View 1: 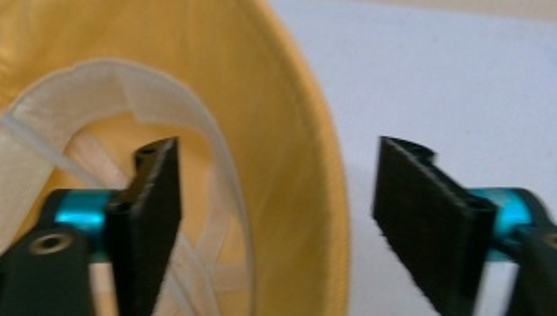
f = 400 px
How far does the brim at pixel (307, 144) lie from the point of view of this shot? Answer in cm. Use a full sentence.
The estimated depth of the brim at pixel (307, 144) from the camera is 6.9 cm.
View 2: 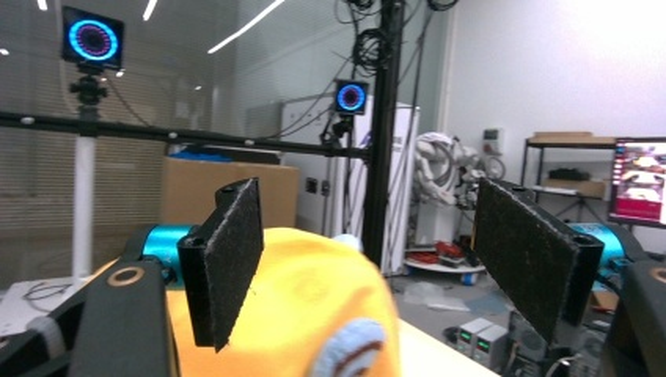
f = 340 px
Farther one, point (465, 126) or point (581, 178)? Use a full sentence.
Depth comparison of point (465, 126) and point (581, 178): the farther is point (465, 126).
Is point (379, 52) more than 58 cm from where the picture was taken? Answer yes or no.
Yes.
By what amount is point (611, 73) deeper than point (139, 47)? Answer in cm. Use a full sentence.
Seen from the camera, point (611, 73) lies further off than point (139, 47) by about 54.8 cm.
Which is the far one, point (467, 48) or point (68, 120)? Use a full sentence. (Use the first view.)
From the camera's viewpoint, the farther of point (467, 48) and point (68, 120) is point (467, 48).
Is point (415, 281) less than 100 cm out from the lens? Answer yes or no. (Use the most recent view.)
No.
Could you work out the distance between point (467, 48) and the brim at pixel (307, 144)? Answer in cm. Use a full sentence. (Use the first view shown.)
Measured point to point, point (467, 48) and the brim at pixel (307, 144) are 26.1 cm apart.
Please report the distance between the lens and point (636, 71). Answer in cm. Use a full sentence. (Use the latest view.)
In camera coordinates, point (636, 71) has a depth of 265.6 cm.
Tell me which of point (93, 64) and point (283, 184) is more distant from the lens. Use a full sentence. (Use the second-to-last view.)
Ranking point (93, 64) and point (283, 184) by depth, the farther comes out as point (93, 64).
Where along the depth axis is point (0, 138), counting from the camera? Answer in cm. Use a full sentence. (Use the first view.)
Seen from the camera, point (0, 138) lies at a depth of 16.9 cm.
